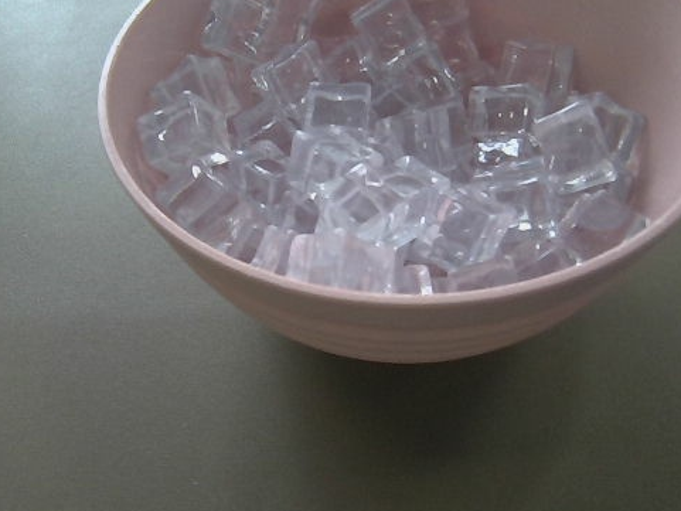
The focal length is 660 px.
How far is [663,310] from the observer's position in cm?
26.6

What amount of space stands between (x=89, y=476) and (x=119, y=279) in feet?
0.28

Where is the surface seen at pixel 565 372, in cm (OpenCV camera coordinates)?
(8.5, 4.5, 25.2)

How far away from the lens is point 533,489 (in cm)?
22.6

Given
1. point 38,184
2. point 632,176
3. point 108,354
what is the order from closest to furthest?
point 632,176, point 108,354, point 38,184

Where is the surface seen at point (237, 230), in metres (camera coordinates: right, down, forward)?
(-0.033, -0.008, 0.210)

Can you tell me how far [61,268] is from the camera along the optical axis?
29.2cm

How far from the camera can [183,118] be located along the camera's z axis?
8.71 inches

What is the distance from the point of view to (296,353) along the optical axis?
0.858 ft

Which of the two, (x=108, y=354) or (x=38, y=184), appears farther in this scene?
(x=38, y=184)

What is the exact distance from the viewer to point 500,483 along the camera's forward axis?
0.23 m

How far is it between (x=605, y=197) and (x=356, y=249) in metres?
0.09

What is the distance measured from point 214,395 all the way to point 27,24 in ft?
0.95

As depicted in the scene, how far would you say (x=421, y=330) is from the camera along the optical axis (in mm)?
169

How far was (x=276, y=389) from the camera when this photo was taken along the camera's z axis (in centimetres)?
25.2

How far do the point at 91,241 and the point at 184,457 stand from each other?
0.12 meters

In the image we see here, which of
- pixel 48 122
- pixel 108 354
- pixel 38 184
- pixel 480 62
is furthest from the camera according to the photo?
pixel 48 122

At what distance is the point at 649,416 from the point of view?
24.0 cm

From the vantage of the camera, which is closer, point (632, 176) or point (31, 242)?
point (632, 176)

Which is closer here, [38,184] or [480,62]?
[480,62]

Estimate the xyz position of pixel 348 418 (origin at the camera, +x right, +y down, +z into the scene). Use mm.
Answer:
(3, 61, 244)

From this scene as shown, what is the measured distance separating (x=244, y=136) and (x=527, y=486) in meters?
0.16

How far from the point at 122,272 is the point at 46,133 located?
109 mm
